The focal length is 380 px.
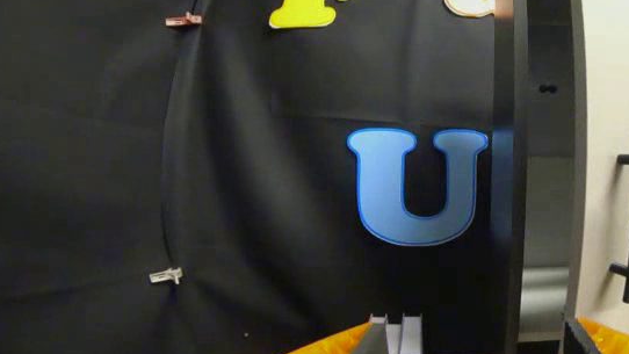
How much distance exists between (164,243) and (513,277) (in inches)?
33.29

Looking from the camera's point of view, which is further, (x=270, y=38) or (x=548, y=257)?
(x=270, y=38)

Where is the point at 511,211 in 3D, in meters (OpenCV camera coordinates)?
(0.204, 0.045, 0.349)

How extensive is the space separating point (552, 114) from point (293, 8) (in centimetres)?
72.1

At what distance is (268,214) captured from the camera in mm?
938

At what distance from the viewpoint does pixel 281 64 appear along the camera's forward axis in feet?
3.009

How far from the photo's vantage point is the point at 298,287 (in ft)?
3.070

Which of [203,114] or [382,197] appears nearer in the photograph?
[382,197]

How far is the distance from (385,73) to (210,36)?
0.507m

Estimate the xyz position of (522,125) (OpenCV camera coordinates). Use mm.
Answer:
(209, -59, 330)

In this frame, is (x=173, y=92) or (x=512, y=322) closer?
(x=512, y=322)

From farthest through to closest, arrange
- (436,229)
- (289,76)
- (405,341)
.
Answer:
1. (289,76)
2. (436,229)
3. (405,341)

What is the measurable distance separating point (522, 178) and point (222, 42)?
0.869 meters

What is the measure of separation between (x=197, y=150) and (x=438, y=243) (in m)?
0.659

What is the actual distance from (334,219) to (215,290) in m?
0.429

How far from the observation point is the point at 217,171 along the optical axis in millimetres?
958

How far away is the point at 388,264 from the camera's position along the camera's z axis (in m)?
0.854

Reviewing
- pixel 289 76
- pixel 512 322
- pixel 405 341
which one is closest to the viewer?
pixel 512 322

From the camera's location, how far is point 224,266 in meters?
0.974

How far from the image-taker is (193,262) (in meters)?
0.964

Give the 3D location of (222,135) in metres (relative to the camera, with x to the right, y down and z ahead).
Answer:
(-0.246, -0.113, 0.944)

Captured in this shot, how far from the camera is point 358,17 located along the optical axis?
0.863 meters

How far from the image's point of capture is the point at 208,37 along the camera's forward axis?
0.941 meters
